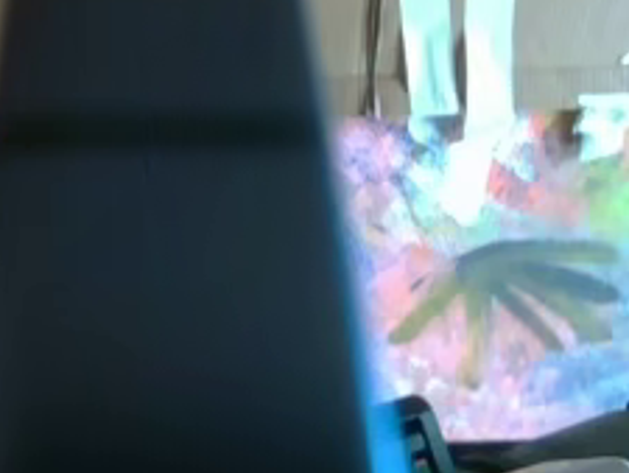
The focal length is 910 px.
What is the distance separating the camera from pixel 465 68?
995mm

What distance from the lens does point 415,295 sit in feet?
3.751

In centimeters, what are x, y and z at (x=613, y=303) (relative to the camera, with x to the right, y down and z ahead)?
(35.6, 7.8, 120.6)

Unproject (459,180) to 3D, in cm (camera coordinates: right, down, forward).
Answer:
(15.8, -6.5, 107.1)

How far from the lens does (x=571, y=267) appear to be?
1.165 metres

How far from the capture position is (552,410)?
1.285 meters

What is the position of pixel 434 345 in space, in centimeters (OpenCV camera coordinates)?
(14.2, 13.2, 119.0)

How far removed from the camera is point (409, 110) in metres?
1.010

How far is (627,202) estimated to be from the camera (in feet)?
3.700

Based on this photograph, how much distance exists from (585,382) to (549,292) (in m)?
0.161

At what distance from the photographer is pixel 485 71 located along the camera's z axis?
3.285 feet

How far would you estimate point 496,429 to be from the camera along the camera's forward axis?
128.6cm

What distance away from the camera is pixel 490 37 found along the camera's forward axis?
0.982 m
